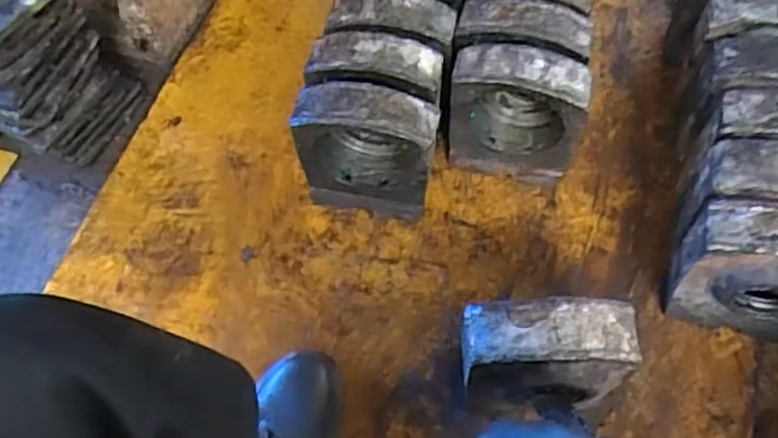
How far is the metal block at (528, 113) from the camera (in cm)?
84.4
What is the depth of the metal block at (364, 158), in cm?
82.2
